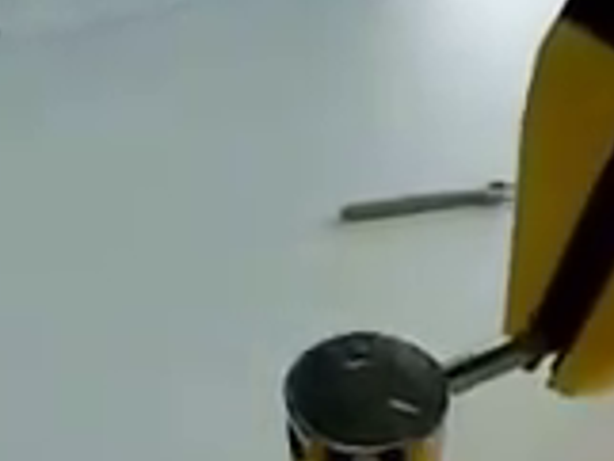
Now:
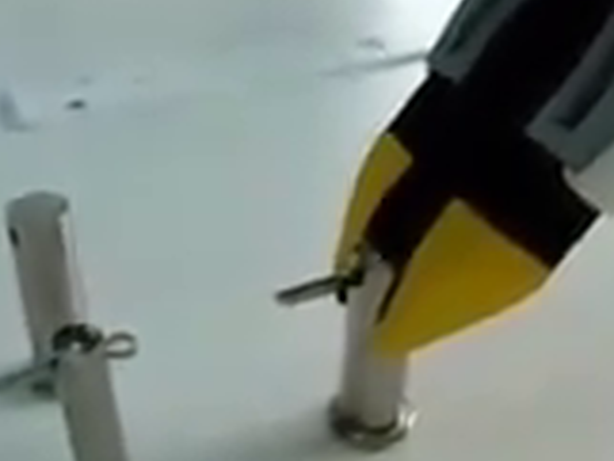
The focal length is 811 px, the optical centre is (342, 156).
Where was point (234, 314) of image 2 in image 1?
[109, 307]
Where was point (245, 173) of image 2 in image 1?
[175, 105]
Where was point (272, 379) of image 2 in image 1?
[140, 412]
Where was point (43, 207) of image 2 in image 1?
out of view
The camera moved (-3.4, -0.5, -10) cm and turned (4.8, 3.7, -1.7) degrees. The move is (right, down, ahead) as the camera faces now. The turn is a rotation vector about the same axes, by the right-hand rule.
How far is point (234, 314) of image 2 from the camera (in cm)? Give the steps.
Match in image 1: (109, 307)
Lens distortion: too large to triangulate
Estimated depth ≈ 29.2 cm
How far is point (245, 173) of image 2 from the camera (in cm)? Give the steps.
Match in image 1: (175, 105)
Lens distortion: small
Without the rotation = (175, 105) rotated by (-4.8, -3.7, 1.7) degrees = (121, 167)
Parallax in x = 121 - 245 = -124 px
Pixels from centre = 121 - 342 = -221 px
Depth = (focal length · move right - pixels from centre · move ahead) / parallax = (811 · (-3.4) - (-221) · (-10)) / (-124) = (-2757.4 - 2210) / (-124) = -4967.4 / (-124) = 40.1 cm
